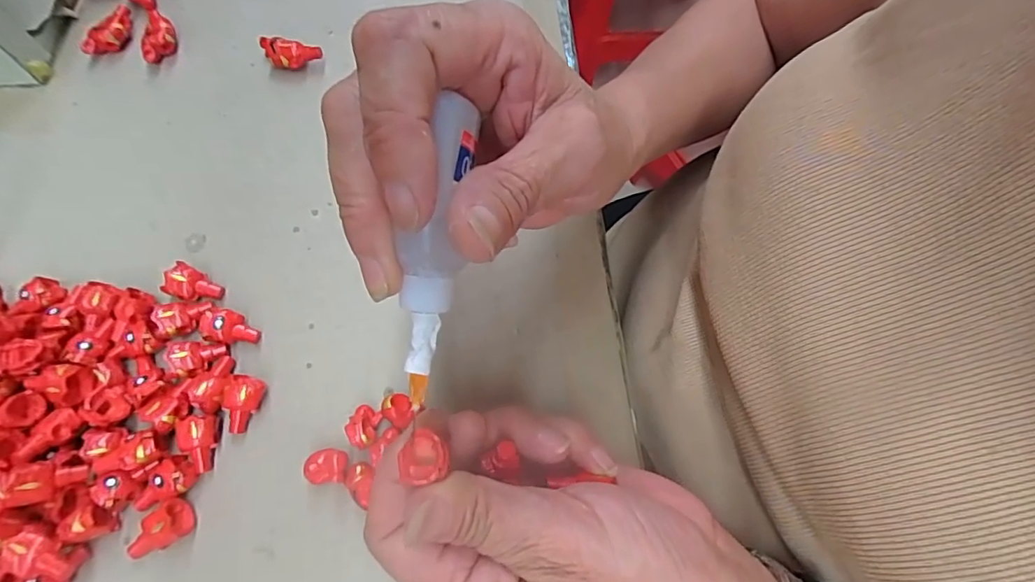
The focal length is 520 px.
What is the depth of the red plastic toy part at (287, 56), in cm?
31.4
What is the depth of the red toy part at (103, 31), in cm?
32.3
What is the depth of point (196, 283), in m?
0.253
